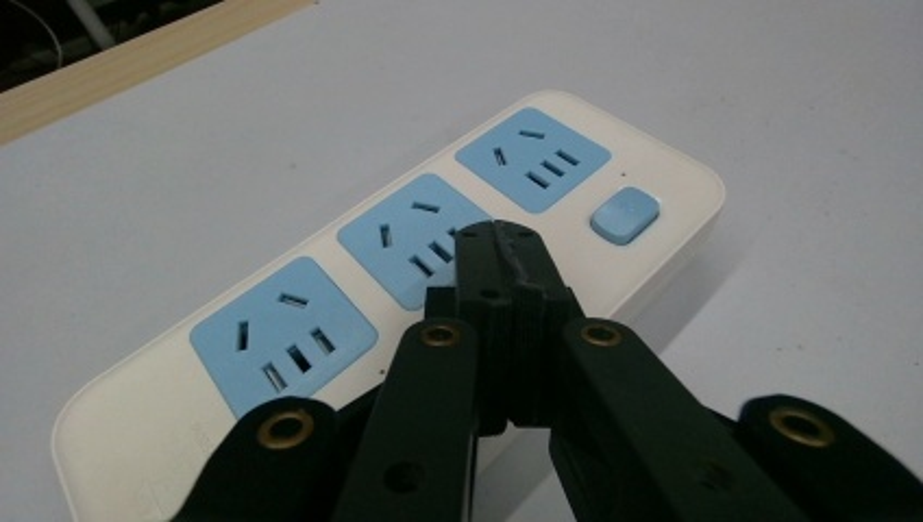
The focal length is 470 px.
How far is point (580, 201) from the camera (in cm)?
12.7
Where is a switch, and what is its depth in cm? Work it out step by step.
Pixel: (625, 214)
Opposite edges: (608, 199), (640, 231)
Size in the image = √((640 − 608)² + (231 − 199)²) = 45 px
True size ≈ 1.2 cm
Distance from the camera = focal length × true size ÷ size in the image = 470 × 1.2 ÷ 45 = 12.5 cm
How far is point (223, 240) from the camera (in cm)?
16.6
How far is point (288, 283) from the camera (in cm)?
11.7
